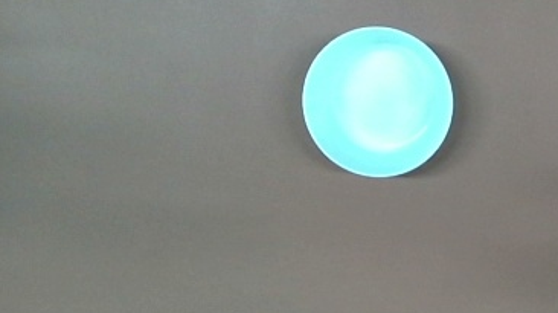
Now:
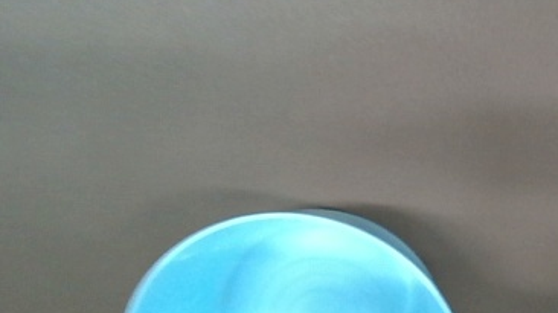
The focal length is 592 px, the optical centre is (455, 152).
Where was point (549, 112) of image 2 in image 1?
out of view
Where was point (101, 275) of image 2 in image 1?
[279, 79]
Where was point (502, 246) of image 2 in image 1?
[467, 57]
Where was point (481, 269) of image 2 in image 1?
[457, 69]
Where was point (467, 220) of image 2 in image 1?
[450, 45]
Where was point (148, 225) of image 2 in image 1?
[302, 53]
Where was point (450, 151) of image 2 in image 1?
[442, 13]
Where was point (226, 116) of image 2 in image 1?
[340, 0]
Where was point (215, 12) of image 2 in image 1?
out of view
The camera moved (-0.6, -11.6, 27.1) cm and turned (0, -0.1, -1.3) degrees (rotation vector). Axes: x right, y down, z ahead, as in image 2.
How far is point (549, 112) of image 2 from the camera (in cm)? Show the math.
Match in image 1: out of view, so can't triangulate
Depth ≈ 22.1 cm
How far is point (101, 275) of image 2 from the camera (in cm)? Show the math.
Match in image 1: (279, 79)
Lens distortion: small
Without the rotation = (279, 79) rotated by (0, 0.1, 1.3) degrees = (282, 75)
Shift in y = 75 - 275 = -200 px
Pixels from centre = 75 - 152 = -77 px
Depth = (focal length × move down - pixels from centre × move ahead) / shift = (592 × (-11.6) - (-77) × 27.1) / (-200) = (-6867.2 - (-2086.7)) / (-200) = -4780.5 / (-200) = 23.9 cm
